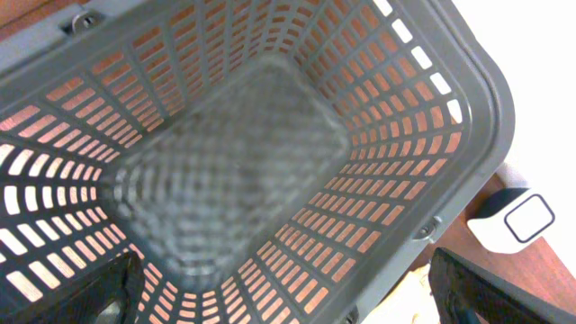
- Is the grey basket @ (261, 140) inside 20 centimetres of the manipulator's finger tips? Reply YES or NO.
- NO
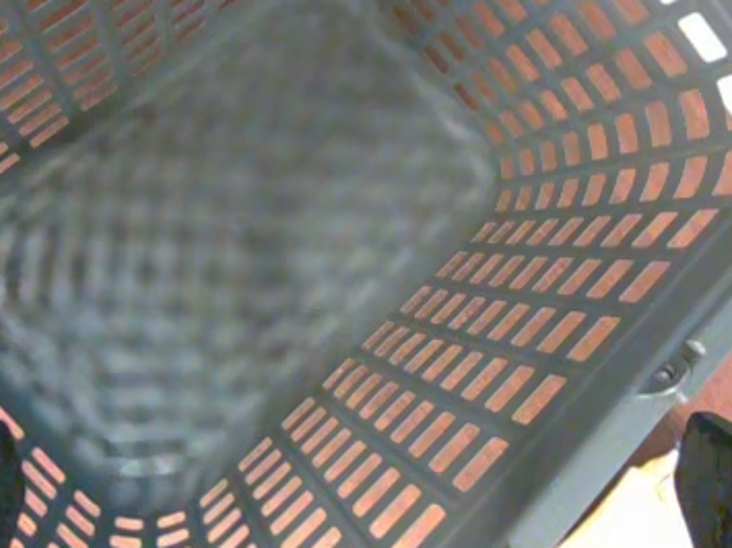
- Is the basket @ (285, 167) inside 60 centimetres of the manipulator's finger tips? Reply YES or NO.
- YES
